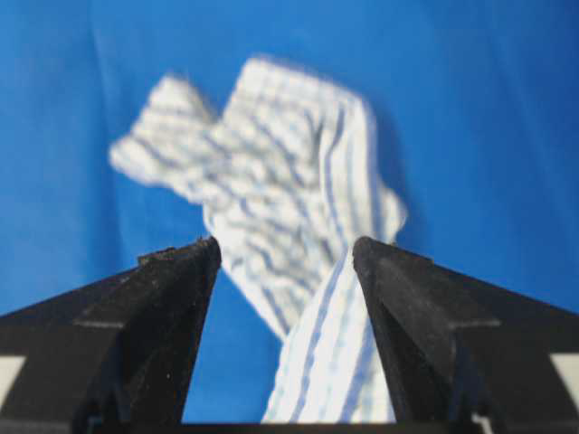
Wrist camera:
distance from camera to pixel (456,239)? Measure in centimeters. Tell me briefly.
Measured from the camera, pixel (456,239) is 34.3 cm away.

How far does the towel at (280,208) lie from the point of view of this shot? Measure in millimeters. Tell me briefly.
Measured from the camera, the towel at (280,208) is 358 mm away.

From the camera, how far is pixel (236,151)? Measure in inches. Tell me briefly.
Pixel (236,151) appears at a camera distance of 14.6 in.

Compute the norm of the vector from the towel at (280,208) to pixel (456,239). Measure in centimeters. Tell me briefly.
distance from the towel at (280,208) to pixel (456,239) is roughly 10.6 cm

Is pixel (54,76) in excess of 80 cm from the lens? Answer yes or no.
no

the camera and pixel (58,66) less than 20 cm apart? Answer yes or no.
no

